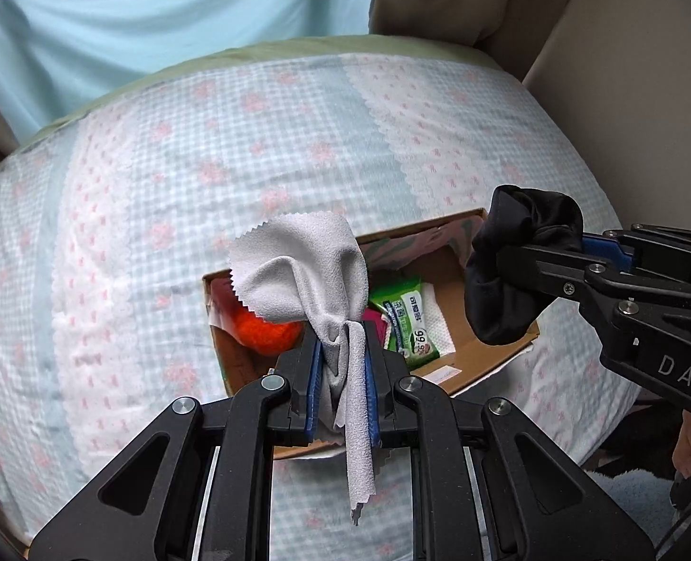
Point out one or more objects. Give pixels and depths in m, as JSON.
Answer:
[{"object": "grey cloth", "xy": [304, 272], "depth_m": 0.123}]

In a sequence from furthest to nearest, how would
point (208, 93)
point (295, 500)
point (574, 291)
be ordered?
point (208, 93), point (295, 500), point (574, 291)

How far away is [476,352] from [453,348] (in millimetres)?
34

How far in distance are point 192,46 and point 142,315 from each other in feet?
2.548

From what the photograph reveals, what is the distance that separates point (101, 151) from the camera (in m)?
0.358

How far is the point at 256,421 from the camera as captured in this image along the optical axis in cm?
6.5

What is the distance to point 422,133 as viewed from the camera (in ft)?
1.465

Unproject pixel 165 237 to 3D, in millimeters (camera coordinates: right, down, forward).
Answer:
(-246, -54, 342)

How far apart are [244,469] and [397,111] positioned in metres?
0.547

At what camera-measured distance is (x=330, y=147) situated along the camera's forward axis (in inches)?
16.35

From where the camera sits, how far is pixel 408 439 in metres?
0.070

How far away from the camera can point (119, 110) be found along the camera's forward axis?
1.242ft

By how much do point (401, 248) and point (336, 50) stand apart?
49.9 cm

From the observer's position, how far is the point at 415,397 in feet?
0.249

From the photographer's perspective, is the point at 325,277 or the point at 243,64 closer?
the point at 325,277

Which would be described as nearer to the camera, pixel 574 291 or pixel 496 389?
pixel 574 291

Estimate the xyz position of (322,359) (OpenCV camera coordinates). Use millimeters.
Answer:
(-8, 29, 104)

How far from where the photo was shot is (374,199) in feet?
1.319
